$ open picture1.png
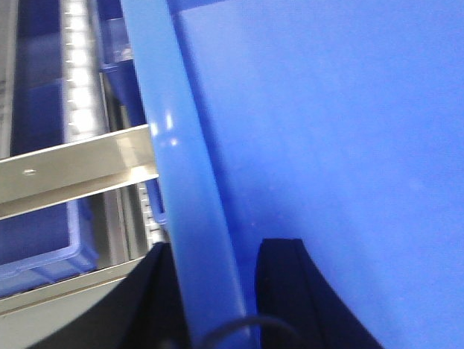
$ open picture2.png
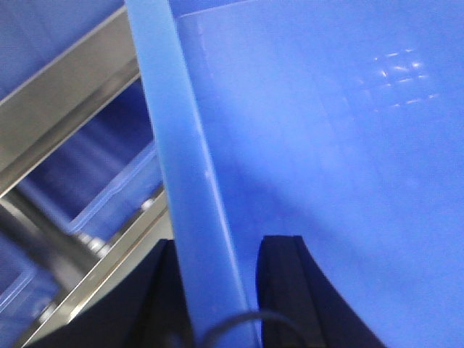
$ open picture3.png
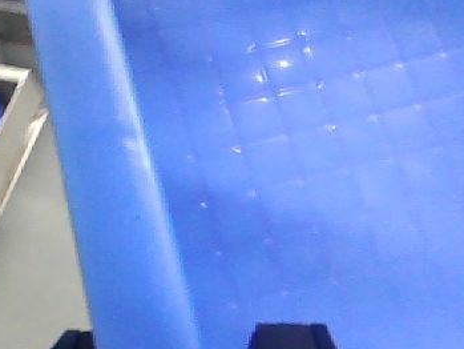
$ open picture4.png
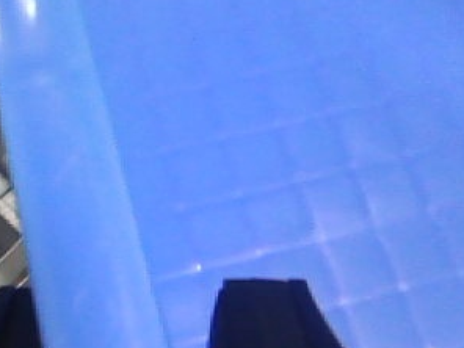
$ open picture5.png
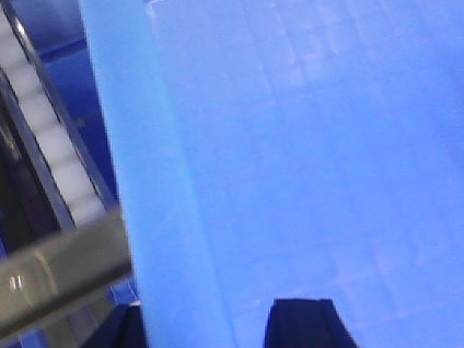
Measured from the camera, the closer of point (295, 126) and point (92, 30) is point (92, 30).
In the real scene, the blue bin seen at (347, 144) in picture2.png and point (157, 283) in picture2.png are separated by 21.9 cm, point to point.
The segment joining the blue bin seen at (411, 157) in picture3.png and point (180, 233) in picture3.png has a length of 10.3 cm.
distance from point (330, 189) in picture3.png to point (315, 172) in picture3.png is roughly 0.9 cm
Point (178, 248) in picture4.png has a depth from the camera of 26.6 cm.
